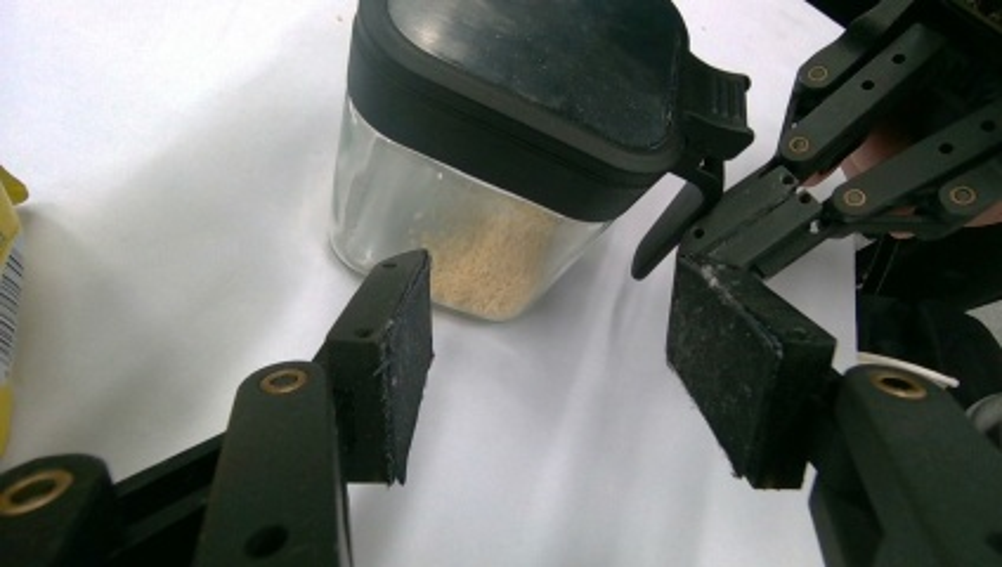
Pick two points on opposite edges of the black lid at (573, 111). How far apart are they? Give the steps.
Physical span ≈ 9.8 cm
Edges: (360, 111), (743, 111)
Span in the image = 743 - 360 = 383 px
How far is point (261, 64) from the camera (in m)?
0.190
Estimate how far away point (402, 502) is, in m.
0.142
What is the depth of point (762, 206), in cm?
14.3
